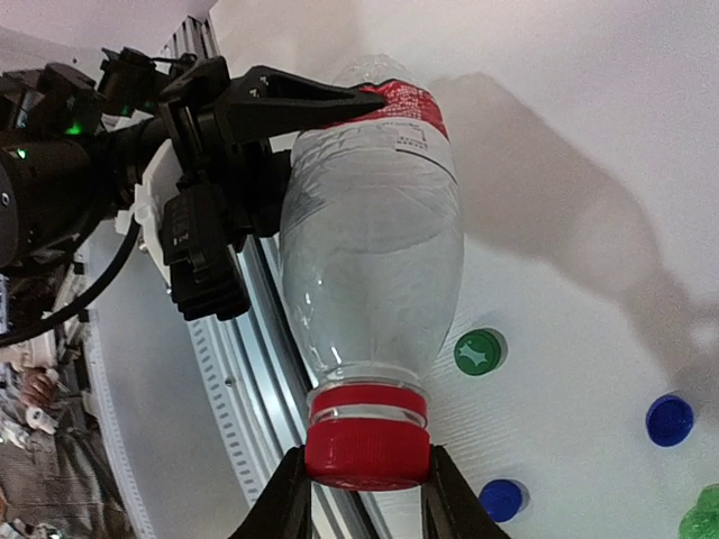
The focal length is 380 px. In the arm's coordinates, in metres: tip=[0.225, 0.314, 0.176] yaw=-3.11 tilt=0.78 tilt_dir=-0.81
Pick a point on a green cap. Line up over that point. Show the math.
Green cap: at (478, 350)
Going straight down, the gripper lands at: (365, 465)
Gap right in the picture ≈ -0.016 m (as if seen from straight overhead; perspective puts the point's pixel right of the landing spot)
Gap up in the picture ≈ 0.015 m
Picture right, in the arm's axes = (cos(yaw), sin(yaw)) = (cos(-3.11), sin(-3.11)) = (-1.000, -0.032)
Picture up, in the arm's axes = (-sin(yaw), cos(yaw)) = (0.032, -1.000)
Move = gap right * picture right + gap up * picture up = -0.016 * (-1.000, -0.032) + 0.015 * (0.032, -1.000) = (0.016, -0.014) m
Target = tip + move = (0.225, 0.314) + (0.016, -0.014) = (0.241, 0.300) m
Length of the move = sqrt(0.016^2 + (-0.014)^2) = 0.021 m
Lined up before moving (within 0.02 m)? 0.021 >= 0.02, so no
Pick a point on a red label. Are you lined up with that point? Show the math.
Red label: at (408, 101)
Going straight down, the gripper lands at: (365, 465)
Gap right in the picture ≈ -0.012 m (as if seen from straight overhead; perspective puts the point's pixel right of the landing spot)
Gap up in the picture ≈ 0.138 m
Picture right, in the arm's axes = (cos(yaw), sin(yaw)) = (cos(-3.11), sin(-3.11)) = (-1.000, -0.032)
Picture up, in the arm's axes = (-sin(yaw), cos(yaw)) = (0.032, -1.000)
Move = gap right * picture right + gap up * picture up = -0.012 * (-1.000, -0.032) + 0.138 * (0.032, -1.000) = (0.016, -0.138) m
Target = tip + move = (0.225, 0.314) + (0.016, -0.138) = (0.241, 0.176) m
Length of the move = sqrt(0.016^2 + (-0.138)^2) = 0.139 m
Lined up (within 0.02 m)? 0.139 >= 0.02, so no
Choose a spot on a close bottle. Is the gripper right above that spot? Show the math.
Close bottle: at (373, 240)
Going straight down, the gripper lands at: (365, 465)
Gap right in the picture ≈ -0.007 m (as if seen from straight overhead; perspective puts the point's pixel right of the landing spot)
Gap up in the picture ≈ 0.064 m
Picture right, in the arm's axes = (cos(yaw), sin(yaw)) = (cos(-3.11), sin(-3.11)) = (-1.000, -0.032)
Picture up, in the arm's axes = (-sin(yaw), cos(yaw)) = (0.032, -1.000)
Move = gap right * picture right + gap up * picture up = -0.007 * (-1.000, -0.032) + 0.064 * (0.032, -1.000) = (0.009, -0.064) m
Target = tip + move = (0.225, 0.314) + (0.009, -0.064) = (0.234, 0.250) m
Length of the move = sqrt(0.009^2 + (-0.064)^2) = 0.065 m
Lined up (within 0.02 m)? 0.065 >= 0.02, so no
